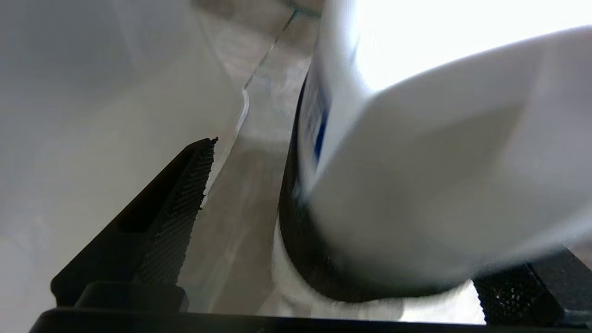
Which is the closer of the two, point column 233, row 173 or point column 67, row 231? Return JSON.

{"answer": "point column 67, row 231"}

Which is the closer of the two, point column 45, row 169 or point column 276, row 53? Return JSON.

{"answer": "point column 45, row 169"}

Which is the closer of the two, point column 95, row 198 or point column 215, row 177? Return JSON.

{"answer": "point column 95, row 198"}

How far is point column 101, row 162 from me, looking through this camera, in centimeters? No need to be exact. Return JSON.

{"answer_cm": 27}

